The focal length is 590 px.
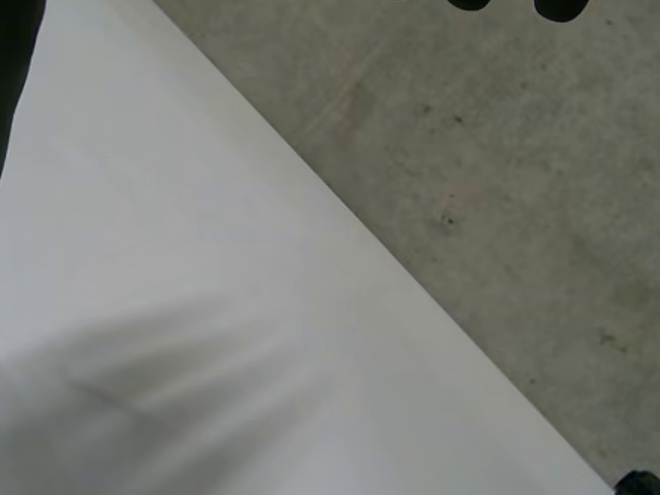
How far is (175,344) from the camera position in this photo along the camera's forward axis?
0.294 metres

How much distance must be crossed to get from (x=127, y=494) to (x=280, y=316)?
187 millimetres

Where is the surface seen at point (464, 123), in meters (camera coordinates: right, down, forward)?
(0.153, -0.143, 0.679)

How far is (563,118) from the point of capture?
640mm

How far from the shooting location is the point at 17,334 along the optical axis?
0.746ft

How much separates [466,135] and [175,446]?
529mm

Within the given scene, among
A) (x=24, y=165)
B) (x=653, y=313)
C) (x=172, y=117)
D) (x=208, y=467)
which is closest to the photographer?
(x=208, y=467)

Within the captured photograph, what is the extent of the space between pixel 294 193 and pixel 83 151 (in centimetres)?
28.1

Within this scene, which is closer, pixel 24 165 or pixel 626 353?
pixel 24 165

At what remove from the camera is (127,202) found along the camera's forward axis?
14.01 inches

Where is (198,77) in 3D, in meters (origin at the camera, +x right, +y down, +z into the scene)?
(-0.159, -0.206, 0.690)

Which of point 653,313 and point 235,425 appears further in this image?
point 653,313

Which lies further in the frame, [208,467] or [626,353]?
[626,353]

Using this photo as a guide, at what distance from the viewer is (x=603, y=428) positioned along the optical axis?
64.9 centimetres

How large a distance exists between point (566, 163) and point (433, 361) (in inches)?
10.58

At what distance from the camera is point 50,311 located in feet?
0.815

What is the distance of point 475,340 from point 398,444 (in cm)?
33.3

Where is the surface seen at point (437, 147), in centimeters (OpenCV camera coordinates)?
(12.5, -11.8, 69.3)

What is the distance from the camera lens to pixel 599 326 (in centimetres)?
64.3

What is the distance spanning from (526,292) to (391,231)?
6.51 inches

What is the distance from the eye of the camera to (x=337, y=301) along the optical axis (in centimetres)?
48.4

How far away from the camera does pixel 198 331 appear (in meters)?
0.315

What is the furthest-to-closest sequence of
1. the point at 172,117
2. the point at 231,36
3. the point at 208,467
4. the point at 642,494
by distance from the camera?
the point at 231,36
the point at 172,117
the point at 642,494
the point at 208,467
